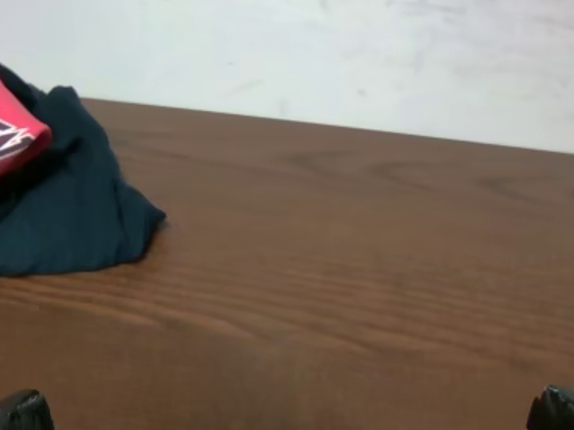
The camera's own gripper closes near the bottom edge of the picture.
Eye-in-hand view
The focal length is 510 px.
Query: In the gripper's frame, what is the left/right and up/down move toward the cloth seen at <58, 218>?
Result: Go 16.3 cm to the left and 7.3 cm down.
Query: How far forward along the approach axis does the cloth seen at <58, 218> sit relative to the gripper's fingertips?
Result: The cloth seen at <58, 218> is 25.1 cm ahead.
